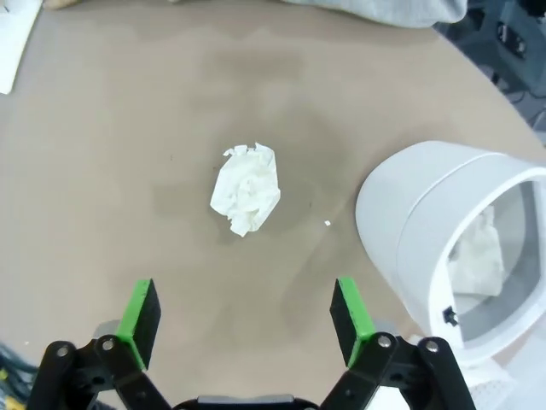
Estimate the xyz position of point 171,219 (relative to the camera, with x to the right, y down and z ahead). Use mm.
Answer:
(-90, 6, 266)

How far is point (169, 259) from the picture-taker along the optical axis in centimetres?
27.7

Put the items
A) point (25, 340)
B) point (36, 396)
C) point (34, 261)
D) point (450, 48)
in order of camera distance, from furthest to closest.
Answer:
point (25, 340) > point (34, 261) > point (450, 48) > point (36, 396)

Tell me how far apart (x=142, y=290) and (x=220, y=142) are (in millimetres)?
155

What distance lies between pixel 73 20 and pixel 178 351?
13.99 inches

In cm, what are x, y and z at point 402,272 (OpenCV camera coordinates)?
(8.3, 3.9, 18.7)

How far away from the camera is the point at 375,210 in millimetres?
233

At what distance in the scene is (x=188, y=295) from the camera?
0.290 metres

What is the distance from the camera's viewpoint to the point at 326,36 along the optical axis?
228 millimetres

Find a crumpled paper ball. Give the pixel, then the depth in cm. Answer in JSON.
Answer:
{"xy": [246, 190], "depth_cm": 23.7}

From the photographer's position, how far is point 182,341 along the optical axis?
307 millimetres

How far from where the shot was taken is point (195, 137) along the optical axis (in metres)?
0.246

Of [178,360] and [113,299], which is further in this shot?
[178,360]

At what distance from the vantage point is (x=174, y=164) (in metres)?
0.252

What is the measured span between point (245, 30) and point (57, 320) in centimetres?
37.1

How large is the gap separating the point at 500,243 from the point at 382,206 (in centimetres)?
10.4

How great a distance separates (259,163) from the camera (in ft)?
0.787

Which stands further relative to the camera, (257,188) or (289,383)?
(289,383)
